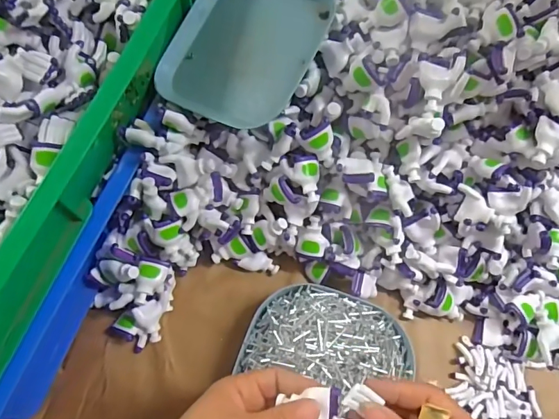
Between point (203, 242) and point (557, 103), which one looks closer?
point (557, 103)

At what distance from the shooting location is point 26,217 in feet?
0.95

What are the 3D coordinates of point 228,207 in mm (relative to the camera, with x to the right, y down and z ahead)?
(-46, -2, 407)

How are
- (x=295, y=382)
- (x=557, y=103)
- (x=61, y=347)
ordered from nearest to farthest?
1. (x=295, y=382)
2. (x=557, y=103)
3. (x=61, y=347)

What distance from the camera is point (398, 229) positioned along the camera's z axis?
39.0 cm

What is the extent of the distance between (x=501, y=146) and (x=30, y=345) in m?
0.40

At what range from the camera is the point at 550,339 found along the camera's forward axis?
391mm

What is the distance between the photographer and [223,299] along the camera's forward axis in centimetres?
41.9

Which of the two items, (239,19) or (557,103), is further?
(239,19)

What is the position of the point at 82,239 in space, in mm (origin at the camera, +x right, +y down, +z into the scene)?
(-156, 24, 358)

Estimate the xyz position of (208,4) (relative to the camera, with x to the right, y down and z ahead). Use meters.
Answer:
(-0.066, -0.192, 0.415)

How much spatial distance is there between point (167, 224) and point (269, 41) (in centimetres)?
17.8

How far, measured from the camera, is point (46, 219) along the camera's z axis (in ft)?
0.97

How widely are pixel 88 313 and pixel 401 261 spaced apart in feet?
0.93

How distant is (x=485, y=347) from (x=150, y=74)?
0.39 metres

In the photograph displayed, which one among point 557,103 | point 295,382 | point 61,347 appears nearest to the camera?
point 295,382

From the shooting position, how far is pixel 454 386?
399mm

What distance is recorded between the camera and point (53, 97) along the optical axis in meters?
0.33

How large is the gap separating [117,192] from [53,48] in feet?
0.40

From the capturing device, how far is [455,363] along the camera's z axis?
0.41 meters

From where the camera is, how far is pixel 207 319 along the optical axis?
41.3 centimetres

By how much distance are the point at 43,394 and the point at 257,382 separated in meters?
0.21
